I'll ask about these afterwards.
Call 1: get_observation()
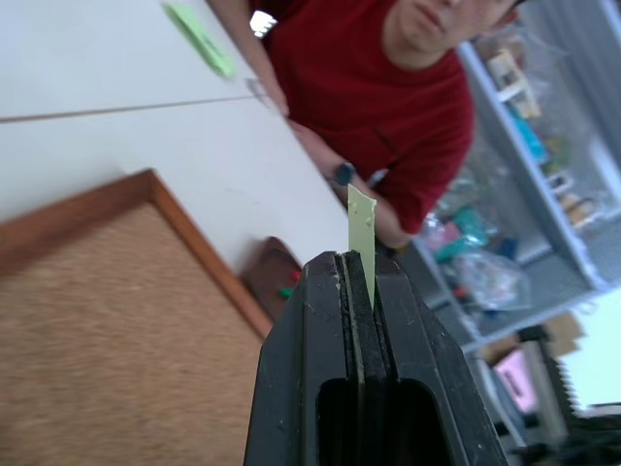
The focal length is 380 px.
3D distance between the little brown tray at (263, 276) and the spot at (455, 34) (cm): 53.9
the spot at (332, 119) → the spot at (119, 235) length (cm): 62.9
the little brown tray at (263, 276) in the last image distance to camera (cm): 28.0
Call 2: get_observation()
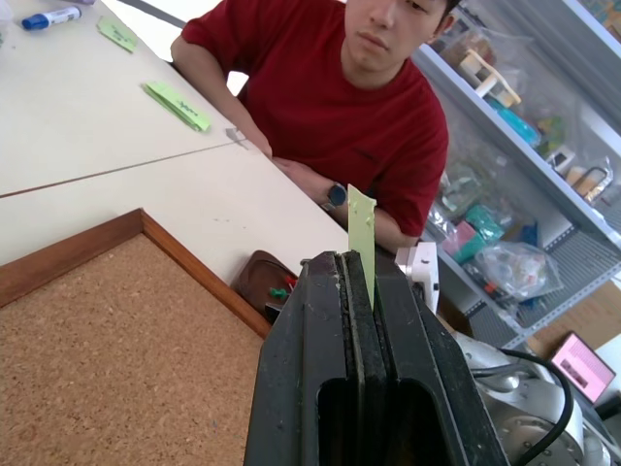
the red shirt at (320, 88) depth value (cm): 75.9
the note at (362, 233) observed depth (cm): 8.7
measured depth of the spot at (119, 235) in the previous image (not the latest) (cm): 19.1
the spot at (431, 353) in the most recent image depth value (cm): 6.2
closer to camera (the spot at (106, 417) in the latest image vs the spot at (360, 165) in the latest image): spot at (106, 417) in the latest image
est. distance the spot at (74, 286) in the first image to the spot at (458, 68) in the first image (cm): 80.1
